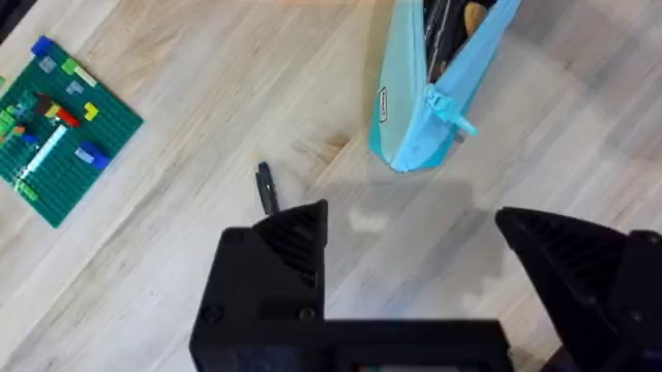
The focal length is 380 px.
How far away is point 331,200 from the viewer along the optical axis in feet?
1.308

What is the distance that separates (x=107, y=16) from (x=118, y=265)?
295 mm

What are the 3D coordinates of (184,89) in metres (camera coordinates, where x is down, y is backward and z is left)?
(-0.115, -0.430, 0.163)

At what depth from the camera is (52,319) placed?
1.402ft

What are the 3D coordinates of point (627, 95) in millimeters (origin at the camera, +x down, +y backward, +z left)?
(-93, -372, -296)

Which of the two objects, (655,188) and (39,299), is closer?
(655,188)

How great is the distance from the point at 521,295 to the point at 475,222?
0.269ft

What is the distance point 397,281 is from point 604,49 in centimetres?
31.3

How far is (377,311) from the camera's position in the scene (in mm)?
385

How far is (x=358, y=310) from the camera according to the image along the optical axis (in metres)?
0.387

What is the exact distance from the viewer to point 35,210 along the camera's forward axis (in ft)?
1.445

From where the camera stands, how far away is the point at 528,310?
1.206ft

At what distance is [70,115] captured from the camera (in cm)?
43.6

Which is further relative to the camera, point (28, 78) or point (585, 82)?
point (28, 78)

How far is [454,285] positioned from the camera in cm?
37.7

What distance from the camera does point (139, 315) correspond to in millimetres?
415

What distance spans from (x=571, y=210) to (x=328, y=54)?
11.61 inches

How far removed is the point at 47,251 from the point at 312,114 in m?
0.345

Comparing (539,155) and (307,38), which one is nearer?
(539,155)

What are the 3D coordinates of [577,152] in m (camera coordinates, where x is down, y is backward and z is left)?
(-0.037, -0.374, -0.248)

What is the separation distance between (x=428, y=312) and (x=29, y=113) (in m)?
0.483
